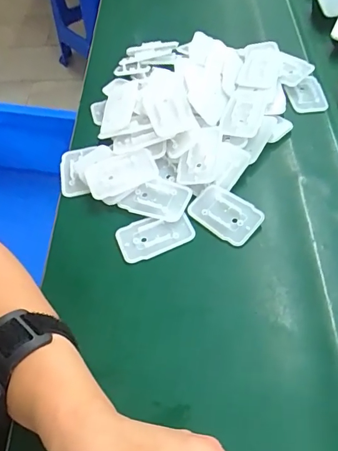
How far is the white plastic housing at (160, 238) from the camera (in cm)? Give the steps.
Opposite edges: (119, 249), (189, 220)
Actual size ≈ 7.2 cm
Size in the image = √((189 − 119)² + (249 − 220)²) = 76 px
Focal length ≈ 400 px
Depth = focal length × actual size / size in the image = 400 × 7.2 / 76 = 37.9 cm
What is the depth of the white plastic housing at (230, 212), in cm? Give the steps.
Opposite edges: (199, 194), (253, 234)
Actual size ≈ 6.3 cm
Size in the image = √((253 − 199)² + (234 − 194)²) = 67 px
Depth = focal length × actual size / size in the image = 400 × 6.3 / 67 = 37.6 cm
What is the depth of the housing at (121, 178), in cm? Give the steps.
Opposite edges: (87, 184), (155, 163)
Actual size ≈ 7.2 cm
Size in the image = √((155 − 87)² + (184 − 163)²) = 71 px
Depth = focal length × actual size / size in the image = 400 × 7.2 / 71 = 40.6 cm
